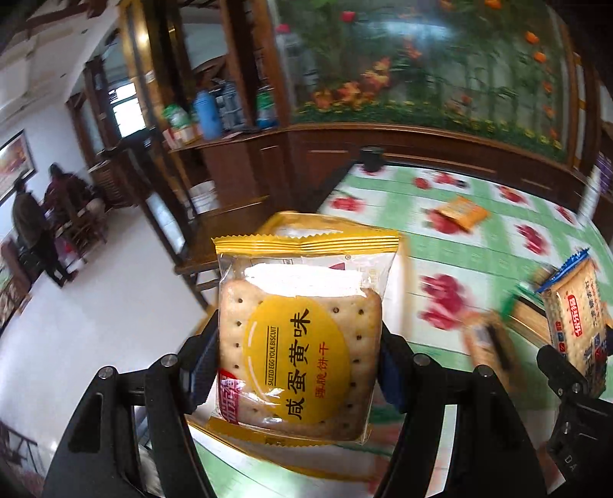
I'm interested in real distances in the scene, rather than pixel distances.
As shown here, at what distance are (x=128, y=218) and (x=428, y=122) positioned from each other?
3439 millimetres

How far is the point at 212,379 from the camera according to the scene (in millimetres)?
80

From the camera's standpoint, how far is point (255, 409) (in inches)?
3.05

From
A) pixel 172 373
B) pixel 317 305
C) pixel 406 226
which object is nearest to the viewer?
pixel 172 373

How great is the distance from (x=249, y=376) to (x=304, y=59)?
1456mm

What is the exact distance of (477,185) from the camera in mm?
433

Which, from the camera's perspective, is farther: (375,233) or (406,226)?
(406,226)

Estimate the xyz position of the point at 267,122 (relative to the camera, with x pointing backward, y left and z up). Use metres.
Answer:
(-1.310, 0.166, 0.800)

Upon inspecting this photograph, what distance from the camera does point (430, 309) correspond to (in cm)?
23.9

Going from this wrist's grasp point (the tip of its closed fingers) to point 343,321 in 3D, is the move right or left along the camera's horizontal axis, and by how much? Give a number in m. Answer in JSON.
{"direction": "right", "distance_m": 0.018}

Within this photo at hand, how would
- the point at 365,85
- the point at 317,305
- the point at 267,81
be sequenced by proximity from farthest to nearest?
the point at 267,81 → the point at 365,85 → the point at 317,305

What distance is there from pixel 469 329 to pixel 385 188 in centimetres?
35.8

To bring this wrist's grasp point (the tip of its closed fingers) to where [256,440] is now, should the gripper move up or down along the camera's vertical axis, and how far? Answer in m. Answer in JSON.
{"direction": "down", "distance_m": 0.043}

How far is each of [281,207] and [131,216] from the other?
2436 mm

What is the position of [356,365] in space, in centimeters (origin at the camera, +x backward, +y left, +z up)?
(-7.9, -2.3, -4.2)

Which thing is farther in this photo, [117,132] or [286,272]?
[117,132]

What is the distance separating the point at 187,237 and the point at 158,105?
1.377 metres

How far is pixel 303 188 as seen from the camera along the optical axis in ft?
4.931

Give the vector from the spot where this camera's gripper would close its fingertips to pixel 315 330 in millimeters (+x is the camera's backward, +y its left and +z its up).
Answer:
(47, -8, 6)

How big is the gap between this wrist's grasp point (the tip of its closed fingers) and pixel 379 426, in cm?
14.0

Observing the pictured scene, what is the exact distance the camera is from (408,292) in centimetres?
26.6

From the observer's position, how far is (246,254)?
102mm

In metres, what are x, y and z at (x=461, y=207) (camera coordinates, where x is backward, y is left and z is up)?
(-0.349, -0.306, 0.079)

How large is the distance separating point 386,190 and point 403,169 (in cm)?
13.3

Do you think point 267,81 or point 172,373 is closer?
point 172,373

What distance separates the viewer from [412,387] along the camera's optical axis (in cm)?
6.1

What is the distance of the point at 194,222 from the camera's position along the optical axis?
3.483ft
